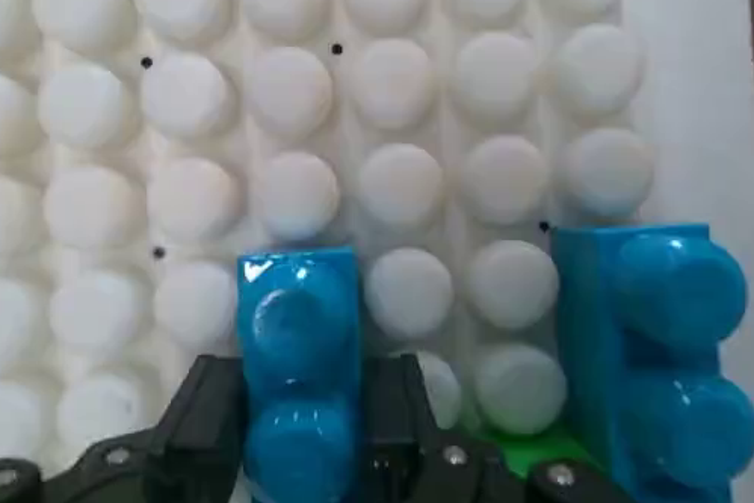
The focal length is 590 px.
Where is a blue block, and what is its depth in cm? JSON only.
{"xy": [650, 298], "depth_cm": 13.9}
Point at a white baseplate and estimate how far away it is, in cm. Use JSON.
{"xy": [160, 55], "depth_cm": 18.7}
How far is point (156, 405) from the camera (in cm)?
17.9
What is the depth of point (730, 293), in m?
0.134
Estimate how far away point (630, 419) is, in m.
0.145
